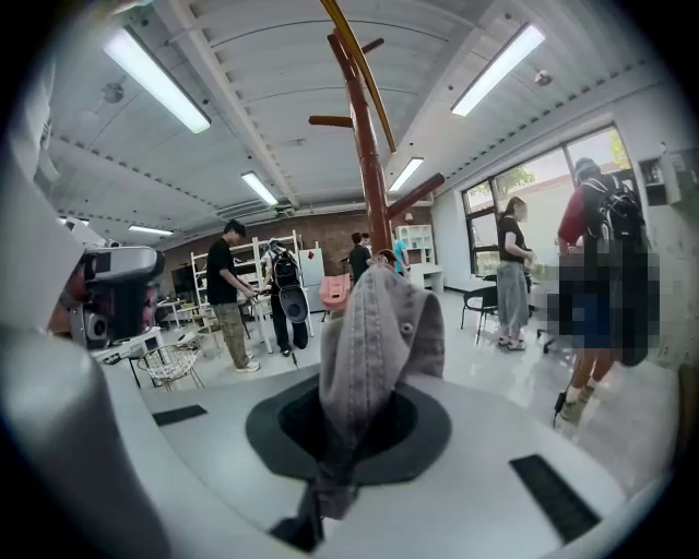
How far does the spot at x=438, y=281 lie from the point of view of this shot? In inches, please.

165.6 in

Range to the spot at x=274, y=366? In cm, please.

181.7 cm

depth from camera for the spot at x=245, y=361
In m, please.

1.663 m

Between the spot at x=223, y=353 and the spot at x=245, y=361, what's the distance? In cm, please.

91.9 cm

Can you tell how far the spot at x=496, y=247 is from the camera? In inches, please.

110.2 in

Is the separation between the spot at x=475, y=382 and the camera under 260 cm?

yes

